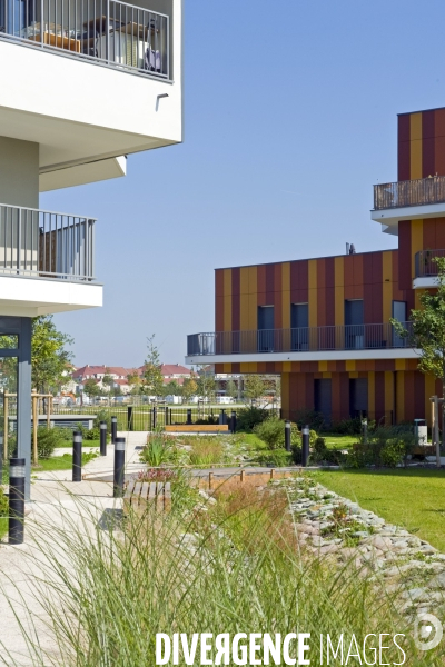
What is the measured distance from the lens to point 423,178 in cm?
3641

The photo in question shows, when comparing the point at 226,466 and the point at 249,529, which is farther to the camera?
the point at 226,466

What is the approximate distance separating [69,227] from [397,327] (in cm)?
1242

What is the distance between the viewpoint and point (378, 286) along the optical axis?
136 feet

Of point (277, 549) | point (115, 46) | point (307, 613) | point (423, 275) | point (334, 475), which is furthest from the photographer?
point (423, 275)

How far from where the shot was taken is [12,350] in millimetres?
15688

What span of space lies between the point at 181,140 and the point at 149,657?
12.7m

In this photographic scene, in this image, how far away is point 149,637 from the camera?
4.38 m

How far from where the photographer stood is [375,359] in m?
39.2

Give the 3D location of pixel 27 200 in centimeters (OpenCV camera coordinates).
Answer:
(-330, -225, 1625)

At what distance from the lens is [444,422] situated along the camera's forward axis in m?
24.3

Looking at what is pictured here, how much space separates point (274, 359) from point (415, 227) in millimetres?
9169

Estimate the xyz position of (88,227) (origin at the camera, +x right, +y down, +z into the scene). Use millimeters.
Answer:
(-2387, -1892, 17109)

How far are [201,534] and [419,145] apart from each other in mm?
33395

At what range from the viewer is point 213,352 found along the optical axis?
4500 cm

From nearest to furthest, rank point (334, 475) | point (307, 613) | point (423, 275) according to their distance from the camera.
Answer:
point (307, 613) < point (334, 475) < point (423, 275)

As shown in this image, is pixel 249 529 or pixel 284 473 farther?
pixel 284 473

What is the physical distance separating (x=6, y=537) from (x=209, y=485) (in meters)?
4.53

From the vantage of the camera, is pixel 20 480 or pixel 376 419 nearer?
pixel 20 480

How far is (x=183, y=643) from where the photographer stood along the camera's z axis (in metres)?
4.21

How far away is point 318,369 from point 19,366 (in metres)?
26.9

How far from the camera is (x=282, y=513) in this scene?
676 centimetres

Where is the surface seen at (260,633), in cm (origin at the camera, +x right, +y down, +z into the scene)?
(17, 136, 435)
